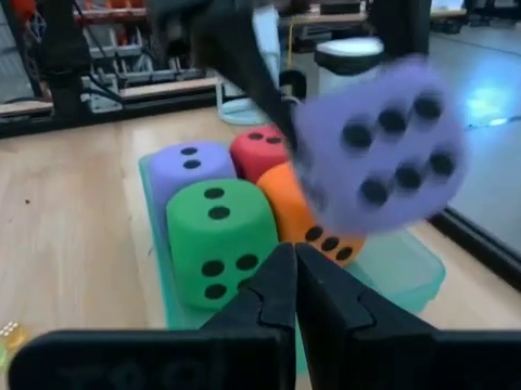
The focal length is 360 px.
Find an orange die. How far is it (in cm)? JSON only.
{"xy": [297, 229], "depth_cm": 27.4}
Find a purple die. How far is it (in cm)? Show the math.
Location: (380, 155)
Opposite edges: (301, 187), (457, 119)
Size in the image = √((457 − 301)² + (187 − 119)²) = 170 px
Physical size ≈ 8.6 cm
Distance from the camera = focal length × physical size ÷ size in the image = 360 × 8.6 ÷ 170 = 18.2 cm
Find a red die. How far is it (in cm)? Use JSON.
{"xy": [257, 147], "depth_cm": 34.9}
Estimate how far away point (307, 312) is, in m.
0.085
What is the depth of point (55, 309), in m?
0.293
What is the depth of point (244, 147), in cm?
35.1
